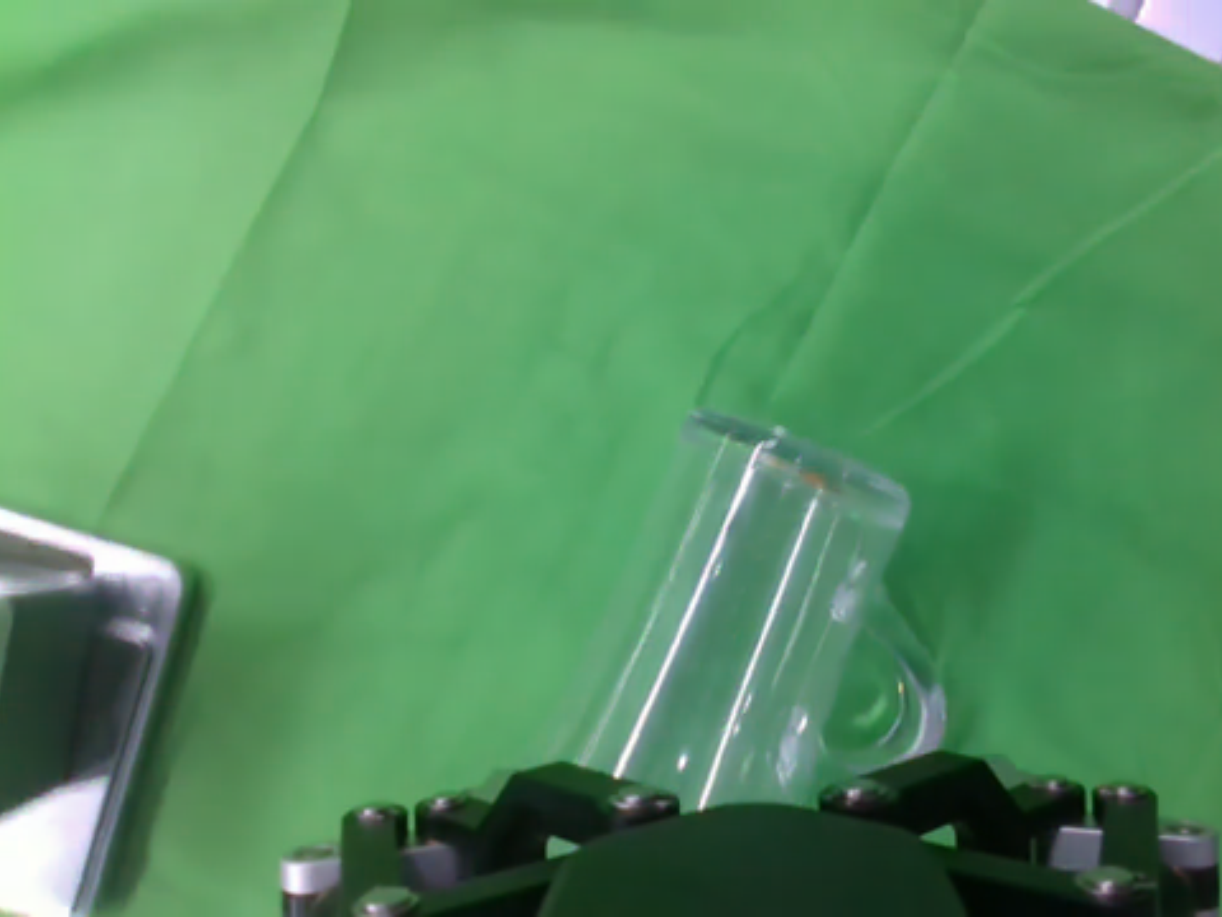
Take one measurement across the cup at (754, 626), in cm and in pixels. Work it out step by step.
True span ≈ 11.3 cm
Edges: (626, 575), (942, 702)
Span in pixels = √((942 - 626)² + (702 - 575)²) = 341 px
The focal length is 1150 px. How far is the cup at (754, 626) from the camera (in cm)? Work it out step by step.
Distance = focal length · true span / span in pixels = 1150 · 11.3 / 341 = 38.1 cm
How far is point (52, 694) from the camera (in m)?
0.36
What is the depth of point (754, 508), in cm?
37.6
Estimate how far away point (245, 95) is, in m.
0.38
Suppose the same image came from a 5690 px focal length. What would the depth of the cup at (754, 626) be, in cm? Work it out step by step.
Distance = focal length · true span / span in pixels = 5690 · 11.3 / 341 = 188.6 cm
